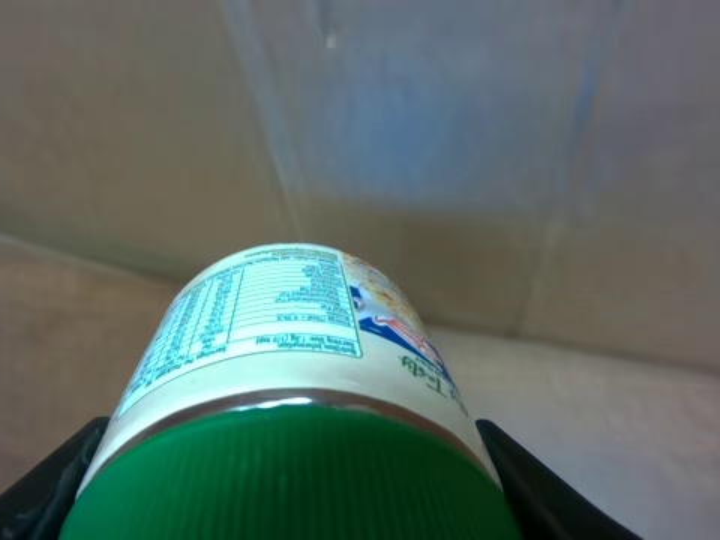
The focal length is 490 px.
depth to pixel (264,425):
60 mm.
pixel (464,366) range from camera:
342 mm.
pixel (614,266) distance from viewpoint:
272 mm.
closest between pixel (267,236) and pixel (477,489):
Pixel (477,489).
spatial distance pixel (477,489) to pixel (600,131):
182 mm.
